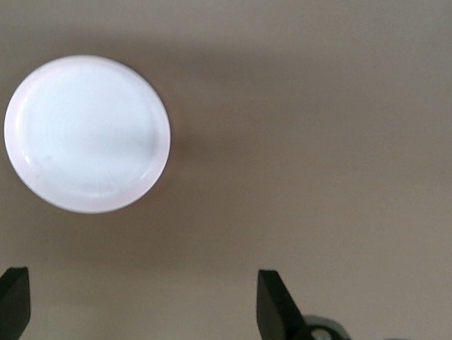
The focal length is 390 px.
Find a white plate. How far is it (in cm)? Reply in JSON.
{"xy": [87, 125], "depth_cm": 45.0}
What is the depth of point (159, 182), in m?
0.477
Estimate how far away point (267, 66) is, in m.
0.437
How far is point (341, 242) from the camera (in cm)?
51.2
